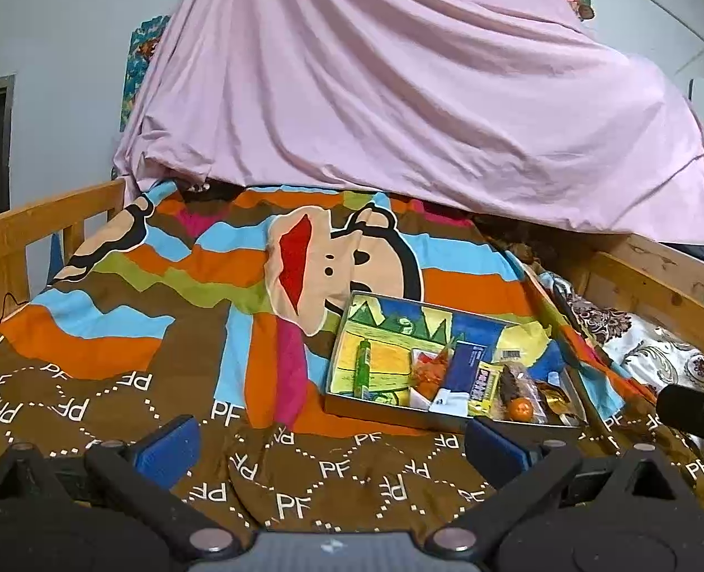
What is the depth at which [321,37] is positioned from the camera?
34.86 inches

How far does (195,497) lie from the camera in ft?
0.939

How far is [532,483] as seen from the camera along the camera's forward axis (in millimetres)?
73

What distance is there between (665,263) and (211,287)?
881mm

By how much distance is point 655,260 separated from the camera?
0.719m

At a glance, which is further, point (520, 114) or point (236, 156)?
point (236, 156)

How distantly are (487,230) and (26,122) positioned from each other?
145.5 cm

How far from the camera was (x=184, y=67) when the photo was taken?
840 mm

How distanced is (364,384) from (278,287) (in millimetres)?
199

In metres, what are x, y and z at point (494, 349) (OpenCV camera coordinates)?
(0.238, 0.103, 0.660)

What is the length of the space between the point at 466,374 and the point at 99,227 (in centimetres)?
68.7

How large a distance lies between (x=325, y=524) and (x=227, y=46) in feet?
3.460

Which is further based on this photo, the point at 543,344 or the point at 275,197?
the point at 275,197

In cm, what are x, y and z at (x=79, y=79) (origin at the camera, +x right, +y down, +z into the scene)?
(-83.8, -67.5, 97.5)

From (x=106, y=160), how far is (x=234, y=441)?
1085 millimetres

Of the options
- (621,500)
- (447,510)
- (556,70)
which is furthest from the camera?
(556,70)

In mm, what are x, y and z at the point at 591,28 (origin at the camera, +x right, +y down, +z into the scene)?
(852, -929, 1077)

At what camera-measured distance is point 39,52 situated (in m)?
0.911

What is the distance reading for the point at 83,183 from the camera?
1.073m

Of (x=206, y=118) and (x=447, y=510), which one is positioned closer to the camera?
(x=447, y=510)

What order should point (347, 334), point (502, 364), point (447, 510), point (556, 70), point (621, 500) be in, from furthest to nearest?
point (556, 70)
point (347, 334)
point (502, 364)
point (447, 510)
point (621, 500)

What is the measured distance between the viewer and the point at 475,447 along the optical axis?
12.0 centimetres

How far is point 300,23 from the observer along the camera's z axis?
35.15 inches
